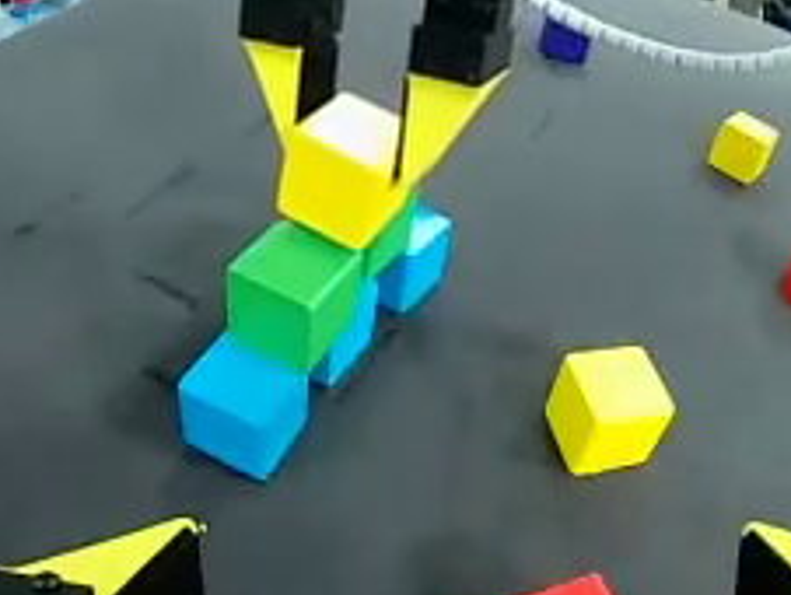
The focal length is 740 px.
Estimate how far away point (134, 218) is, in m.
0.303
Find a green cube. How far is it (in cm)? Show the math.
Pixel: (288, 285)
Edges: (260, 353), (317, 237)
Size in the image = sqrt((317 - 260)**2 + (353 - 237)**2) = 129 px
Actual size ~ 3.9 cm
Depth = focal length * actual size / size in the image = 740 * 3.9 / 129 = 22.4 cm
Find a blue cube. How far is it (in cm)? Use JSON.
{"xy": [243, 407], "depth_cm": 20.5}
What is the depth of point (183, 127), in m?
0.365
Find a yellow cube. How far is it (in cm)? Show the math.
Pixel: (610, 407)
Edges: (547, 421), (667, 395)
Size in the image = sqrt((667 - 547)**2 + (421 - 395)**2) = 123 px
Actual size ~ 4.2 cm
Depth = focal length * actual size / size in the image = 740 * 4.2 / 123 = 25.3 cm
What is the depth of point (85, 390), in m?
0.231
